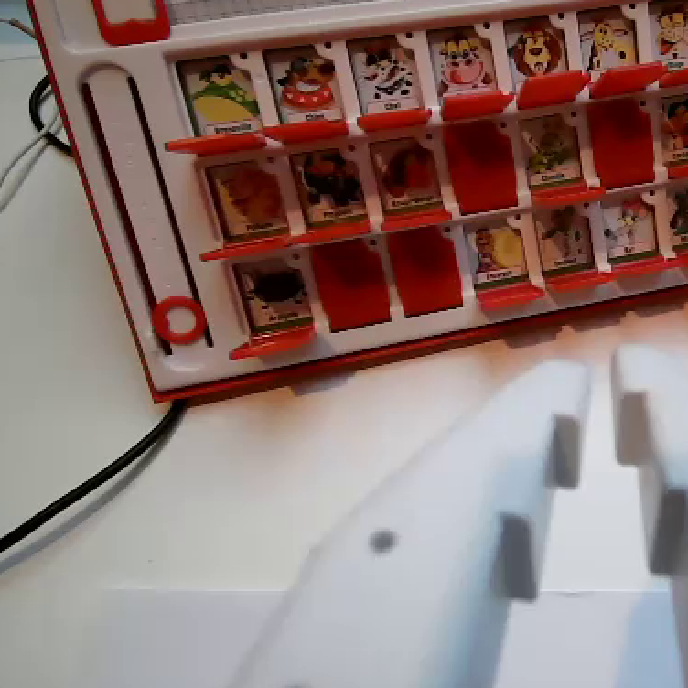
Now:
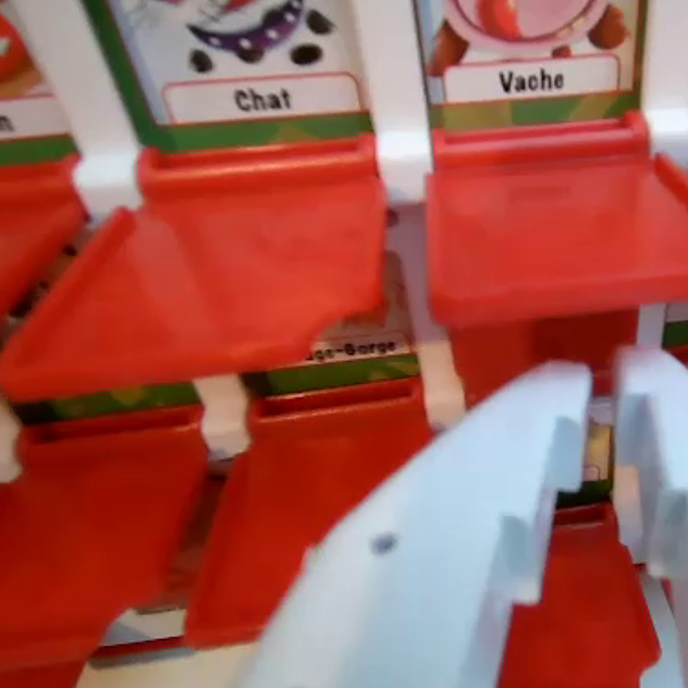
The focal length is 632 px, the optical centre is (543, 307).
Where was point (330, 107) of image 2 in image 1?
[411, 107]
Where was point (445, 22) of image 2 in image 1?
[441, 80]
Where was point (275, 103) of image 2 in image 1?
[396, 106]
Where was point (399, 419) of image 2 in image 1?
[436, 212]
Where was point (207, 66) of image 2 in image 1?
[378, 97]
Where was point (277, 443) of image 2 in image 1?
[394, 219]
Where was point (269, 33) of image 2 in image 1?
[395, 87]
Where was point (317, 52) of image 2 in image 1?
[407, 91]
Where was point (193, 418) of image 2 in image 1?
[363, 221]
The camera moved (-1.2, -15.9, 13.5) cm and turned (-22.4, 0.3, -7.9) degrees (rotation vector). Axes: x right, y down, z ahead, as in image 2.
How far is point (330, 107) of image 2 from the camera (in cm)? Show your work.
Match in image 1: (411, 107)
Lens distortion: small
With the camera's turn undone = (411, 107) rotated by (22.4, -0.3, 7.9) degrees = (430, -246)
Parallax in y = -246 − 107 = -353 px
Pixels from centre = -246 − 307 = -553 px
Depth = (focal length × move down − pixels from centre × move ahead) / parallax = (632 × (-15.9) − (-553) × 13.5) / (-353) = (-10048.8 − (-7465.5)) / (-353) = -2583.3 / (-353) = 7.3 cm
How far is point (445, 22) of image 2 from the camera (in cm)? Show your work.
Match in image 1: (441, 80)
Lens distortion: small
With the camera's turn undone = (441, 80) rotated by (22.4, -0.3, 7.9) degrees = (470, -282)
Parallax in y = -282 − 22 = -304 px
Pixels from centre = -282 − 307 = -589 px
Depth = (focal length × move down − pixels from centre × move ahead) / parallax = (632 × (-15.9) − (-589) × 13.5) / (-304) = (-10048.8 − (-7951.5)) / (-304) = -2097.3 / (-304) = 6.9 cm
